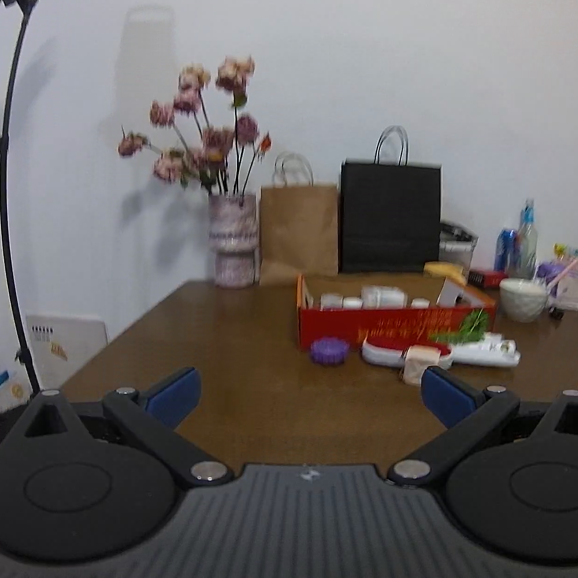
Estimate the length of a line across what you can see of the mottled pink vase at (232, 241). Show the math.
Actual size: about 12.7 cm
Edge pixels: (209, 241), (258, 241)
Size in pixels = 258 - 209 = 49 px
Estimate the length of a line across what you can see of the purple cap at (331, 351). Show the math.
Actual size: about 5.5 cm
Edge pixels: (310, 351), (348, 351)
Size in pixels = 348 - 310 = 38 px
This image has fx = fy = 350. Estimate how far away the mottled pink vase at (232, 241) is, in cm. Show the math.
Distance = focal length * actual size / size in pixels = 350 * 12.7 / 49 = 90.7 cm
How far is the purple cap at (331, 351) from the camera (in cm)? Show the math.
Distance = focal length * actual size / size in pixels = 350 * 5.5 / 38 = 50.7 cm
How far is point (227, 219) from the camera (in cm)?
83.7
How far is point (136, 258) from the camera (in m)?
0.990
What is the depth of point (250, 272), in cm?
91.6
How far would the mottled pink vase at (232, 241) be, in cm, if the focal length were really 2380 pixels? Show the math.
Distance = focal length * actual size / size in pixels = 2380 * 12.7 / 49 = 616.9 cm
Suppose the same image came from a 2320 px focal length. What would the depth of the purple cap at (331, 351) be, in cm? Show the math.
Distance = focal length * actual size / size in pixels = 2320 * 5.5 / 38 = 335.8 cm
